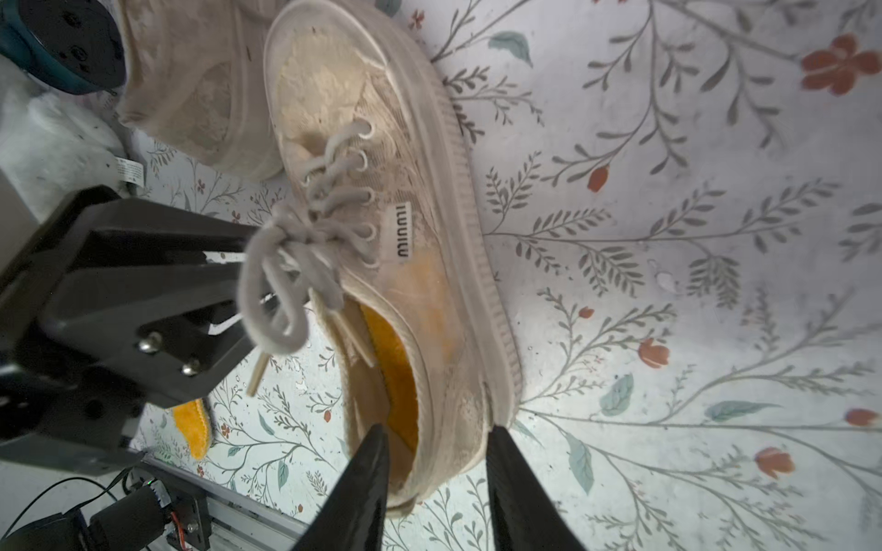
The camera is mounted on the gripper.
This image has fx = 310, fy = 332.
The gap between the jaw tips and the beige sneaker is about 2.8 inches.
Measured from the fingertips, the fuzzy orange insole at (191, 416) is 14.7 inches away.
